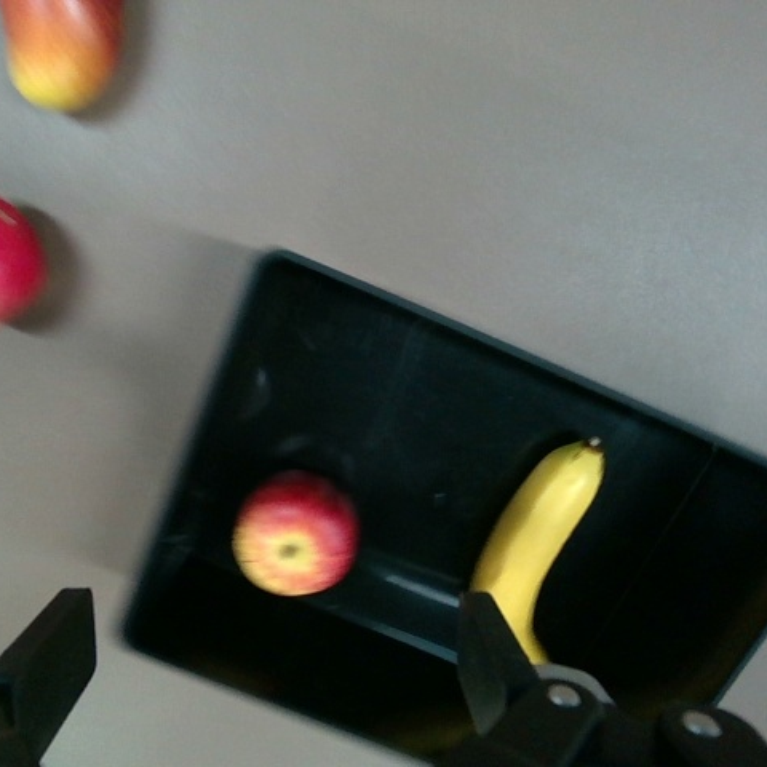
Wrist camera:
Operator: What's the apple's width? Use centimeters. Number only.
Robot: 7.5
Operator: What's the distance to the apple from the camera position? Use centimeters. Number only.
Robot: 35.9
